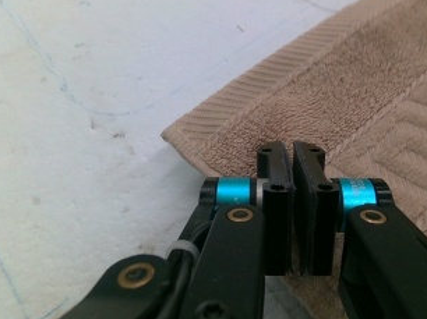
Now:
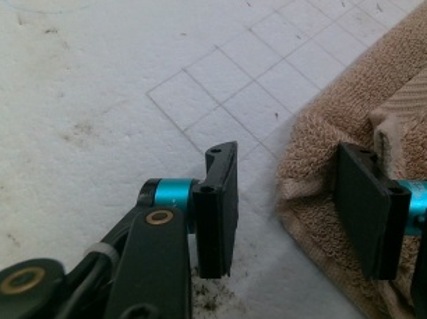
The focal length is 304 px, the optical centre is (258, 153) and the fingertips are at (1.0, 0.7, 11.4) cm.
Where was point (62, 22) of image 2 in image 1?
[128, 125]
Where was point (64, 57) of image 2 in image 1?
[130, 165]
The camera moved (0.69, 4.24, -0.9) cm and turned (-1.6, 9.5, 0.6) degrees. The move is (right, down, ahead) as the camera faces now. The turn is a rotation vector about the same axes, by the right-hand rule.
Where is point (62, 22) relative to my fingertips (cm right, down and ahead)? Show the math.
Match in image 1: (128, 125)
Lens distortion: small
Without the rotation = (128, 125) rotated by (1.6, -9.5, -0.6) degrees = (62, 115)
Disparity in y = 115 - 22 = 93 px
Pixels from centre = 115 - 153 = -38 px
Depth = (focal length · move down - pixels from centre · move ahead) / disparity = (304 · 4.24 - (-38) · (-0.9)) / 93 = (1288.96 - 34.2) / 93 = 1254.76 / 93 = 13.5 cm
Right of the camera = (x - centre x) · depth / focal length = (62 - 258) · 13.5 / 304 = -8.7 cm
Down from the camera = (y - centre y) · depth / focal length = (22 - 153) · 13.5 / 304 = -5.8 cm
Offset = (right, down, depth) - fingertips = (-8.7, -5.8, 13.5) - (1.0, 0.7, 11.4) = (-9.7, -6.5, 2.1) cm
Between the fingers? no
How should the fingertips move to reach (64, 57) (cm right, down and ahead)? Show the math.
Match in image 1: (130, 165)
Lens distortion: small
Without the rotation = (130, 165) rotated by (1.6, -9.5, -0.6) degrees = (66, 159)
Disparity in y = 159 - 57 = 102 px
Pixels from centre = 159 - 153 = 6 px
Depth = (focal length · move down - pixels from centre · move ahead) / disparity = (304 · 4.24 - 6 · (-0.9)) / 102 = (1288.96 - (-5.4)) / 102 = 1294.36 / 102 = 12.7 cm
Right of the camera = (x - centre x) · depth / focal length = (64 - 258) · 12.7 / 304 = -8.1 cm
Down from the camera = (y - centre y) · depth / focal length = (57 - 153) · 12.7 / 304 = -4.0 cm
Offset = (right, down, depth) - fingertips = (-8.1, -4.0, 12.7) - (1.0, 0.7, 11.4) = (-9.1, -4.7, 1.3) cm
Between the fingers? no
